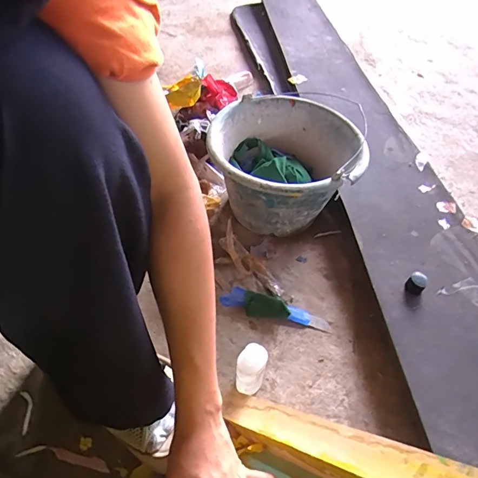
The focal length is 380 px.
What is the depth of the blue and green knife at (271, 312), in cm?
56.7
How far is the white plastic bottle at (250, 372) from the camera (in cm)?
46.7
